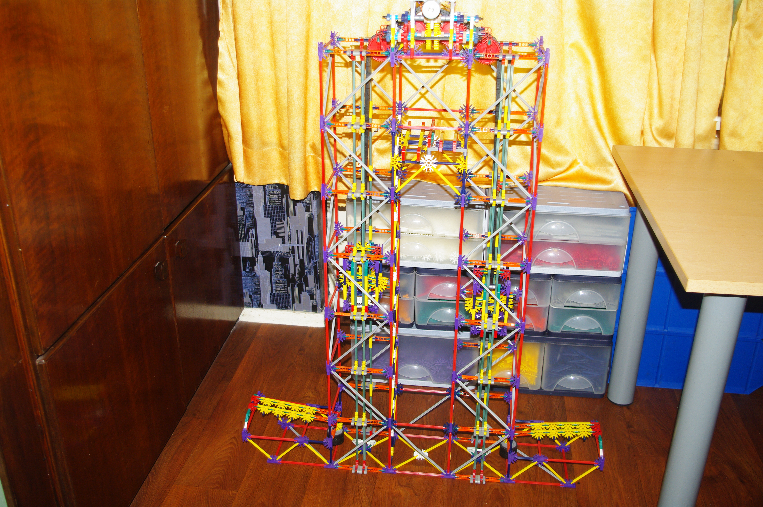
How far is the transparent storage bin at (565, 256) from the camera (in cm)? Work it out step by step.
Opposite edges: (511, 252), (624, 258)
True size ~ 33.3 cm
Size in the image = sqrt((624 - 511)**2 + (258 - 252)**2) = 113 px
Focal length ~ 720 px
Depth = focal length * true size / size in the image = 720 * 33.3 / 113 = 212.2 cm
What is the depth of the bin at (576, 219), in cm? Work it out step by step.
Opposite edges: (535, 212), (629, 220)
True size ~ 27.2 cm
Size in the image = sqrt((629 - 535)**2 + (220 - 212)**2) = 94 px
Depth = focal length * true size / size in the image = 720 * 27.2 / 94 = 208.3 cm
